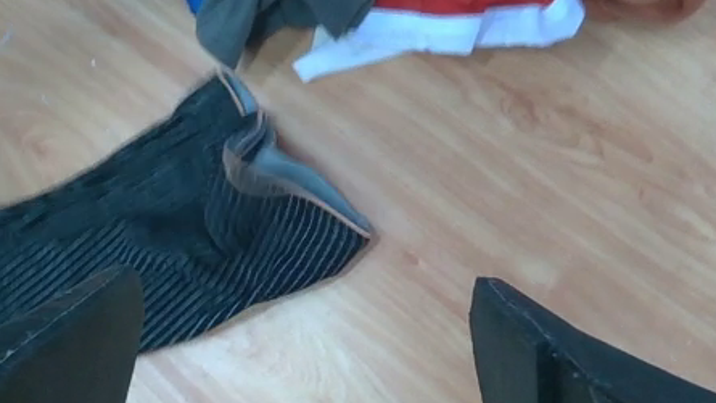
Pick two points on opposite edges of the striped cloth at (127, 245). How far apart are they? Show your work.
Actual size ≈ 11.9 cm
Edges: (91, 169), (174, 344)
Size in the image = √((174 - 91)² + (344 - 169)²) = 194 px
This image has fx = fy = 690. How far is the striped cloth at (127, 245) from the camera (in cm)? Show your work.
Depth = focal length × actual size / size in the image = 690 × 11.9 / 194 = 42.3 cm
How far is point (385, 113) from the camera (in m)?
0.39
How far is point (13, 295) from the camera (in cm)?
40.1
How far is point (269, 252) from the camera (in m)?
0.38
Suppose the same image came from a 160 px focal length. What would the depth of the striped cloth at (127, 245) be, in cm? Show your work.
Depth = focal length × actual size / size in the image = 160 × 11.9 / 194 = 9.8 cm
